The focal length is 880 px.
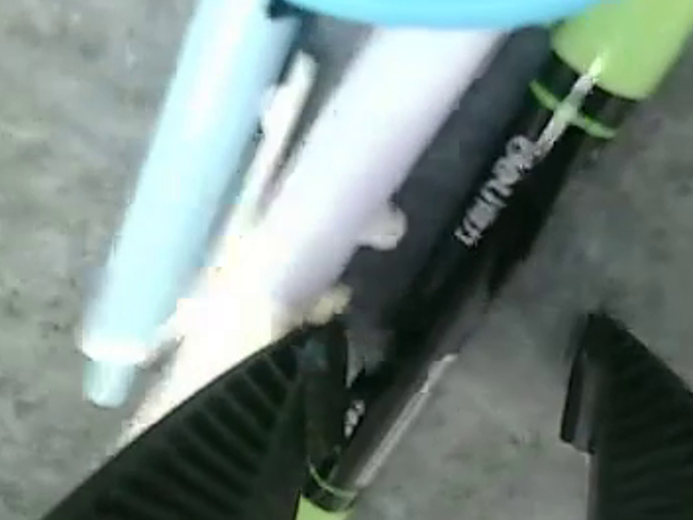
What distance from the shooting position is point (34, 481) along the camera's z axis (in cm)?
15.2

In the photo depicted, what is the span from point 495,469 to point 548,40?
0.07 meters

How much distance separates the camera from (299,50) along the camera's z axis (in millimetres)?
103

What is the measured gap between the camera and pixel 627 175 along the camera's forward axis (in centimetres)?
10.7

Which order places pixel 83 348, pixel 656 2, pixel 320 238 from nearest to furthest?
1. pixel 656 2
2. pixel 320 238
3. pixel 83 348

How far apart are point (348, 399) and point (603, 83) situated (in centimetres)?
5.6

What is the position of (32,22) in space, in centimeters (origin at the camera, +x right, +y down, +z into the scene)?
(-3.7, -2.8, 10.6)

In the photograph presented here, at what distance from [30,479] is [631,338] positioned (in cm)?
9.9

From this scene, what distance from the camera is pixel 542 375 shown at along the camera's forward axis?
0.410ft

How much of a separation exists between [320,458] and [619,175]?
0.185ft

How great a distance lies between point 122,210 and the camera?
4.70 inches

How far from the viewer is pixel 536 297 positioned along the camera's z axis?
0.12 m

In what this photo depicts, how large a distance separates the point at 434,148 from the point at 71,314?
59 millimetres

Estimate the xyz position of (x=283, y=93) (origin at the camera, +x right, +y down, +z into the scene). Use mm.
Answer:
(-7, -20, 104)

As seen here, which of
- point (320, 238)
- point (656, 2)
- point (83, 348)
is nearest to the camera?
point (656, 2)

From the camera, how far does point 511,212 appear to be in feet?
0.33

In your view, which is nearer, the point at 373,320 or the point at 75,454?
the point at 373,320

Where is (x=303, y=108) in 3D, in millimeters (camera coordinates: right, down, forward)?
(-5, -18, 107)

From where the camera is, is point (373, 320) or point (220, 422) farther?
point (373, 320)

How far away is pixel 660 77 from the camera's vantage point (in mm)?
93

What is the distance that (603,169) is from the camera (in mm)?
106

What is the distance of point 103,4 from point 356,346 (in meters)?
0.06

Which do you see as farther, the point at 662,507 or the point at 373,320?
the point at 373,320
